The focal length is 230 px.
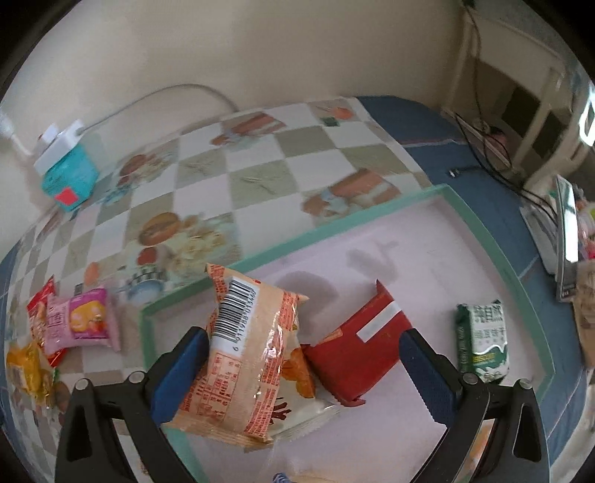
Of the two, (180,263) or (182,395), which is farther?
(180,263)

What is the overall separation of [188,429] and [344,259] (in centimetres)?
15.6

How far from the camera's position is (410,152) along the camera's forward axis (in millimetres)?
246

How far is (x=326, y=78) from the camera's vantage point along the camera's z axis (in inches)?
11.50

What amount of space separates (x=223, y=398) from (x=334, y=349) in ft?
0.220

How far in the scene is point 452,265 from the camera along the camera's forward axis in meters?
0.173

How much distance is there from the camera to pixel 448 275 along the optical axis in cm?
16.9

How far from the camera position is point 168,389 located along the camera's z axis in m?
0.064

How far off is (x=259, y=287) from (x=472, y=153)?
388mm

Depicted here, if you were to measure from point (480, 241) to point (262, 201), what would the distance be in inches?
8.37

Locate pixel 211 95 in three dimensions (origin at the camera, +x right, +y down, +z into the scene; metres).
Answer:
(-0.138, -0.254, 0.260)

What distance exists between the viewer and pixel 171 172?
237 millimetres

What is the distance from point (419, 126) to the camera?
0.934 feet

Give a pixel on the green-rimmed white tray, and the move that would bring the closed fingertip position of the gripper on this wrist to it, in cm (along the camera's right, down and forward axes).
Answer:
[409, 208], offset (9.7, -8.5, 5.7)

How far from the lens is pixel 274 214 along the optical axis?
19.9 cm

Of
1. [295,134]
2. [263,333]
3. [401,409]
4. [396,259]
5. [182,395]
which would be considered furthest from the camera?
[295,134]

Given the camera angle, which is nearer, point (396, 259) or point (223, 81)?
point (396, 259)

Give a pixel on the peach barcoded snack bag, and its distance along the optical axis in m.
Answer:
(249, 356), 0.096 m

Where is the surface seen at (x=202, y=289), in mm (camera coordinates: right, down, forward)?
(-69, 19, 148)

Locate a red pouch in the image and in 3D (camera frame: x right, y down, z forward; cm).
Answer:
(364, 353), at (3.6, 5.3, 12.1)
